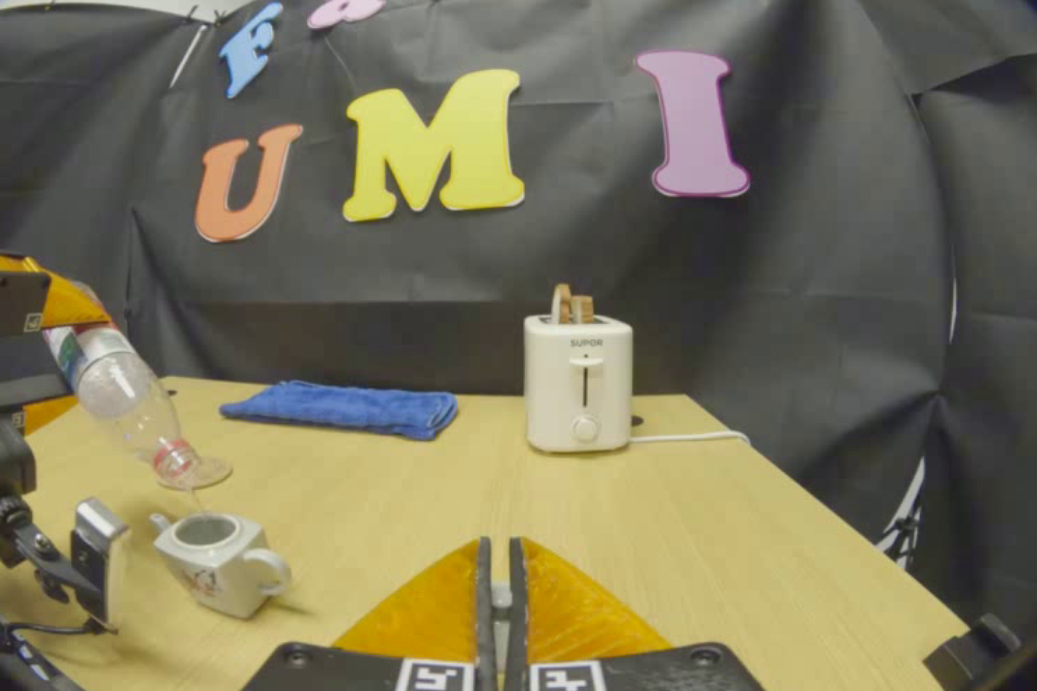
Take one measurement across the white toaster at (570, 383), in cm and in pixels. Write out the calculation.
Physical size ≈ 12.3 cm
Edge pixels: (525, 383), (631, 383)
Size in the image = 631 − 525 = 106 px
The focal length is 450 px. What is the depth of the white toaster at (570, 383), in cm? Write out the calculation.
Depth = focal length × physical size ÷ size in the image = 450 × 12.3 ÷ 106 = 52.2 cm
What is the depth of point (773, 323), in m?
0.630
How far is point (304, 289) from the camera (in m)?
0.823
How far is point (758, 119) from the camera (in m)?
0.557
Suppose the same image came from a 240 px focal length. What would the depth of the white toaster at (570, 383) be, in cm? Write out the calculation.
Depth = focal length × physical size ÷ size in the image = 240 × 12.3 ÷ 106 = 27.8 cm
